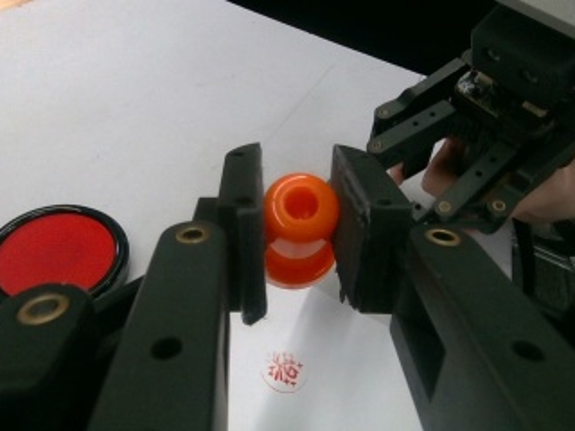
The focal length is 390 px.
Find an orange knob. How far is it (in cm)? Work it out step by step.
Pixel: (299, 198)
Endpoints: (301, 175), (301, 286)
Span in the image = 286 - 175 = 111 px
Actual span ≈ 2.9 cm
Depth = focal length · actual span / span in the image = 390 · 2.9 / 111 = 10.2 cm
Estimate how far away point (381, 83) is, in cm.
42.5
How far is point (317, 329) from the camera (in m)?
0.210
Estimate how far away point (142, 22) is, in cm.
41.1
